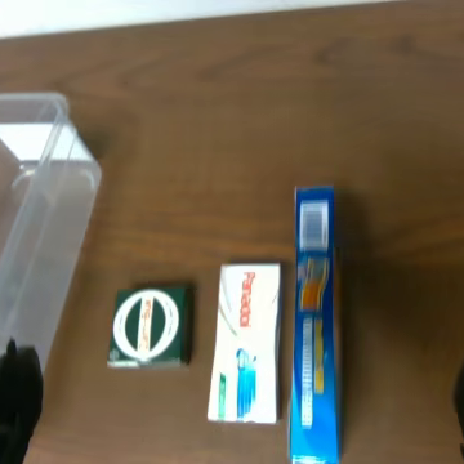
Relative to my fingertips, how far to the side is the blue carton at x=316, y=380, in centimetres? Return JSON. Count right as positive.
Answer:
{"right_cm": 4}
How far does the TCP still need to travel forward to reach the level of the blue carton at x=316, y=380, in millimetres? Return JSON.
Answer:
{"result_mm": 105}
